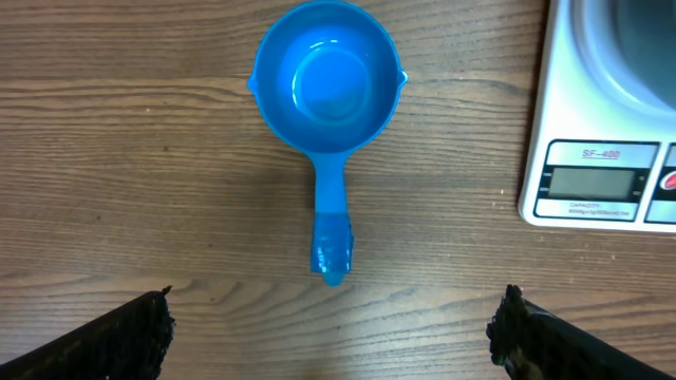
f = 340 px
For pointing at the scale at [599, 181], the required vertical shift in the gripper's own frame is down.
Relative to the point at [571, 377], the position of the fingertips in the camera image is higher.
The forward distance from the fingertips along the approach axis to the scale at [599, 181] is 13.5 centimeters.
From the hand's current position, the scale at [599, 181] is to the right.
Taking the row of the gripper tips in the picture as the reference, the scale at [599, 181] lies above it.
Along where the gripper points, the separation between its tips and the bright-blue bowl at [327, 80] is 18.0 centimeters.
